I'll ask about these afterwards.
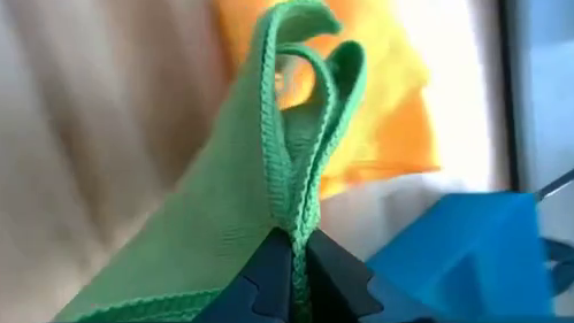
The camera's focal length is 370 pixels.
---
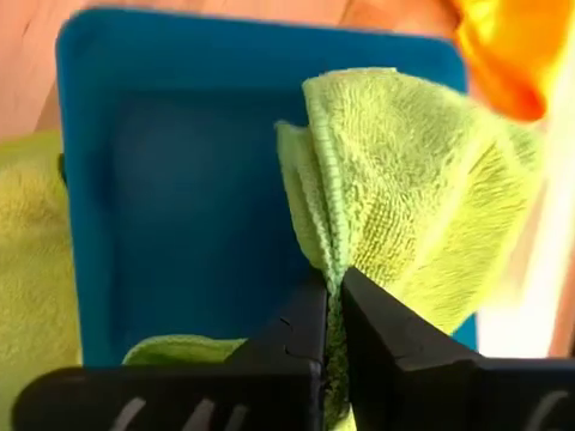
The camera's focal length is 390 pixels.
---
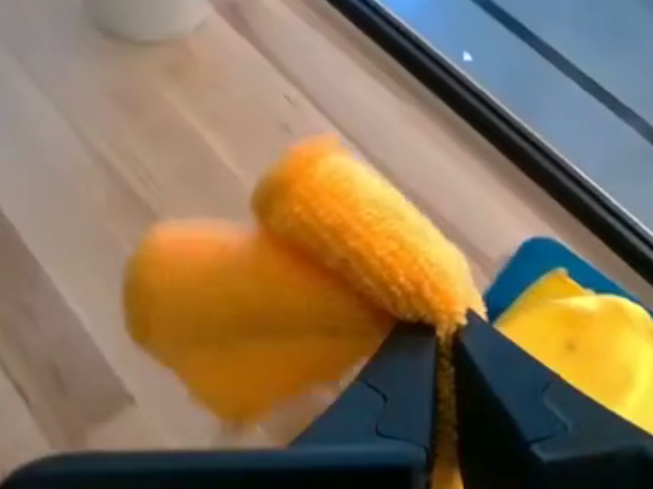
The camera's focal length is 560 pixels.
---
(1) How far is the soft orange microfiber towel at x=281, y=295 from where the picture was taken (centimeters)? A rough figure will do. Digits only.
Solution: 11
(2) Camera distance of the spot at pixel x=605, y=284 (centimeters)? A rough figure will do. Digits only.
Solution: 31
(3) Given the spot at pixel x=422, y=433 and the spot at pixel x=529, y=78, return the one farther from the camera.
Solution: spot at pixel x=529, y=78
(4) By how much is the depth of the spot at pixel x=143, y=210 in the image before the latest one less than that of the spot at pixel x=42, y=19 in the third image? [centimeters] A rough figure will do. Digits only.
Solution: 31
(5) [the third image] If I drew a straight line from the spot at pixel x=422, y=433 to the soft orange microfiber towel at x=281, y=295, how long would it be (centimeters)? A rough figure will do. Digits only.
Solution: 6
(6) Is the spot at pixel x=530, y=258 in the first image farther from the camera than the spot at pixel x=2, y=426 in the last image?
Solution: Yes
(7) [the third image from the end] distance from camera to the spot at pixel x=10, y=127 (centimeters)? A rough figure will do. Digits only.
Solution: 18
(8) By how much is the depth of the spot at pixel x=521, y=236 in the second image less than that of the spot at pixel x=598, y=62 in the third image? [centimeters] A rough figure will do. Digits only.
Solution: 167
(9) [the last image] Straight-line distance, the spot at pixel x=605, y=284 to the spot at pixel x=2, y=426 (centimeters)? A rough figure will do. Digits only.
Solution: 34
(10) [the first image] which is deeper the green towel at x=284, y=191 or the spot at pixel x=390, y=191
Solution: spot at pixel x=390, y=191
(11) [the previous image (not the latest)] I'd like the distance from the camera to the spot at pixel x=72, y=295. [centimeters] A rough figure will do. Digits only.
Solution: 20
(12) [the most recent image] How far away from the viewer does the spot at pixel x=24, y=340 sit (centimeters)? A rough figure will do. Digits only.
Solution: 34
